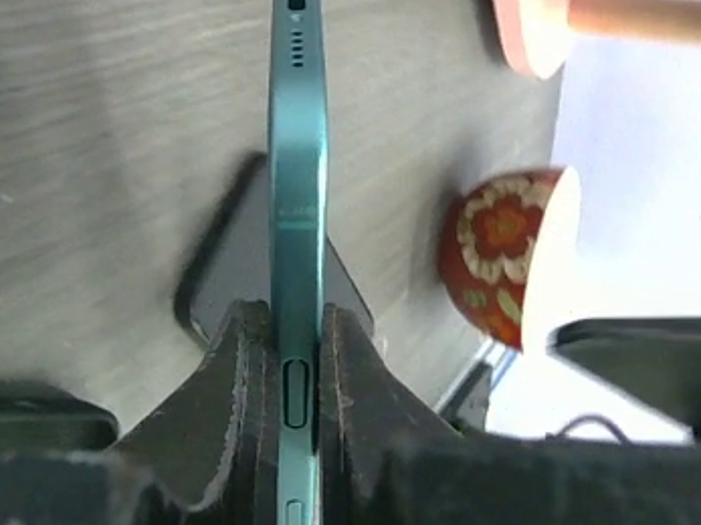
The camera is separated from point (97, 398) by 23cm.
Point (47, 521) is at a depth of 3cm.
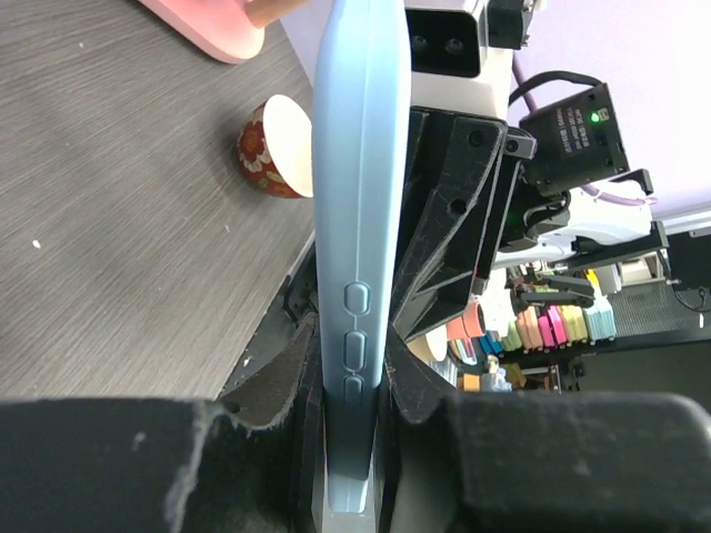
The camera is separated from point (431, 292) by 23cm.
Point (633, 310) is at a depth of 478cm.
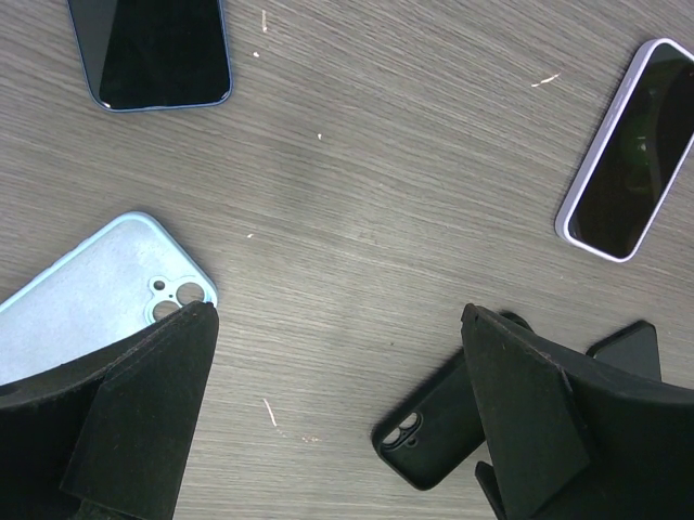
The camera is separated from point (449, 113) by 27cm.
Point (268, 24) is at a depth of 23cm.
